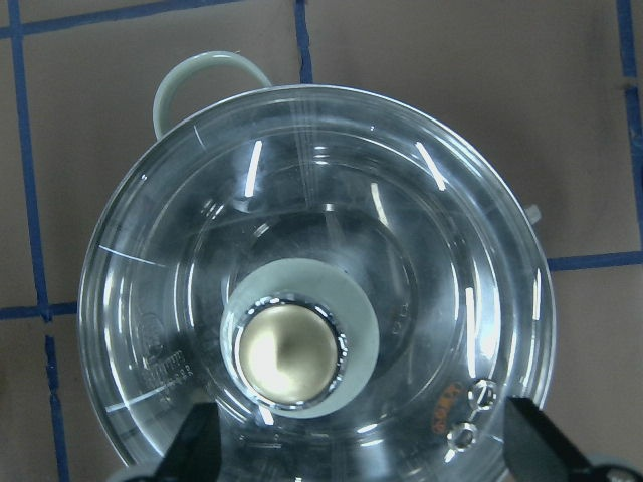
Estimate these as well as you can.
fingertips to the knob near 289,354: 1.0 inches left, 0.6 inches up, 0.7 inches forward.
